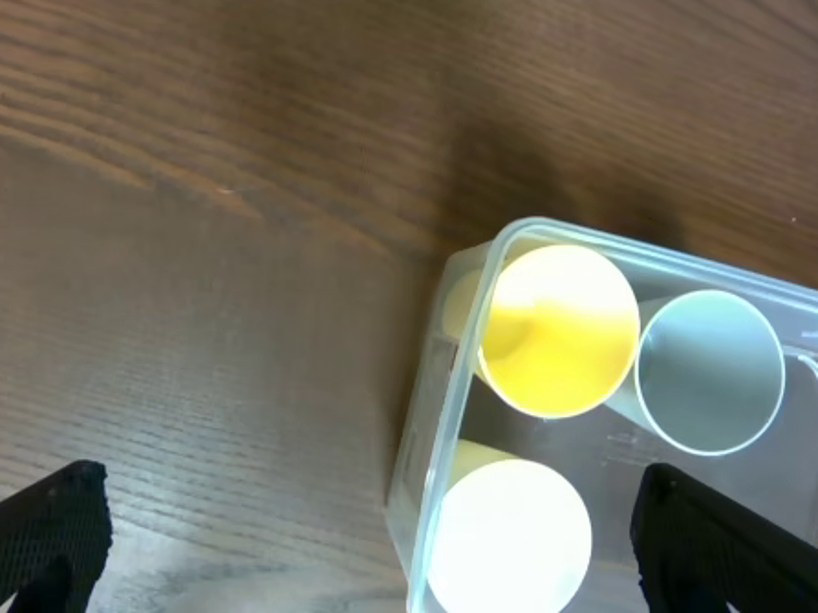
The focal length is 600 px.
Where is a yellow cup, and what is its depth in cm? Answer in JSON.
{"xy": [555, 355], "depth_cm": 31.3}
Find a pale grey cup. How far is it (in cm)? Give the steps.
Position in the image: (701, 390)
Opposite edges: (678, 447), (731, 295)
Size in pixels = sqrt((731 - 678)^2 + (447 - 295)^2) = 161 px
Physical size ≈ 7.7 cm
Depth = focal length * physical size / size in pixels = 600 * 7.7 / 161 = 28.7 cm
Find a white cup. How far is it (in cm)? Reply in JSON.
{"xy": [511, 549], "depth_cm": 25.6}
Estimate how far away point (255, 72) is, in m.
0.323
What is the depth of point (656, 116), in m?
0.367
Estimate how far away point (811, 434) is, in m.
0.390
